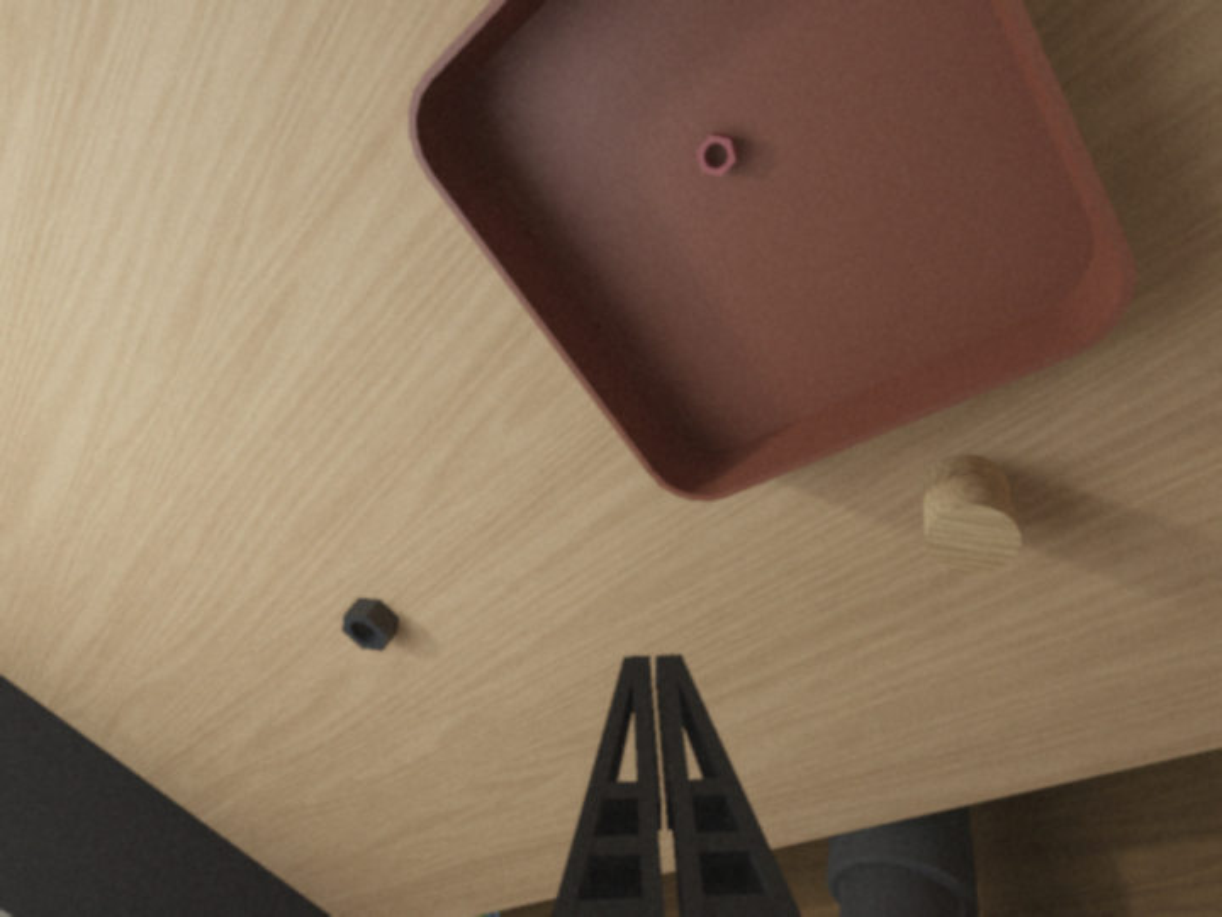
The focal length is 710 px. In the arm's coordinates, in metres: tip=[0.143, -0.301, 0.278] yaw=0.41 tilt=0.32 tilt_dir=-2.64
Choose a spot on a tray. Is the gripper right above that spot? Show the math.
Tray: pixel (810, 248)
Going straight down, the gripper lands at: (790, 260)
Offset right in the image ≈ 0.007 m
Offset up in the image ≈ 0.004 m
Image right, in the arm's axes = (cos(yaw), sin(yaw)) = (cos(0.41), sin(0.41)) = (0.917, 0.399)
Image up, in the arm's axes = (-sin(yaw), cos(yaw)) = (-0.399, 0.917)
Move = offset right × image right + offset up × image up = 0.007 × (0.917, 0.399) + 0.004 × (-0.399, 0.917) = (0.005, 0.006) m
New position = tip + move = (0.143, -0.301) + (0.005, 0.006) = (0.148, -0.295) m
Length of the move = √(0.005² + 0.006²) = 0.008 m
Lined up (within 0.02 m)? 0.008 < 0.02, so yes
